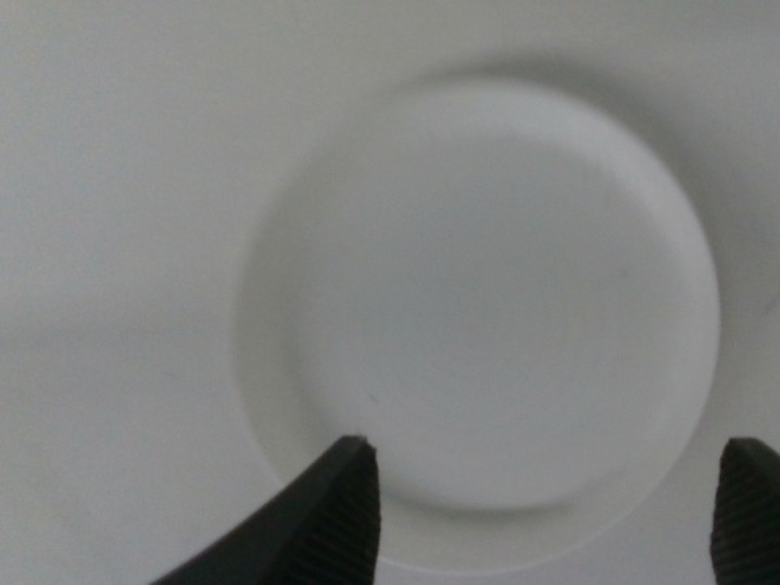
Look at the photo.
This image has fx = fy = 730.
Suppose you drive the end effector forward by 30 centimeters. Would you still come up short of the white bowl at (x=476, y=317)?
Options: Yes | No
No
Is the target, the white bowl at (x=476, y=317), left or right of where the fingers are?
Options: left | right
left
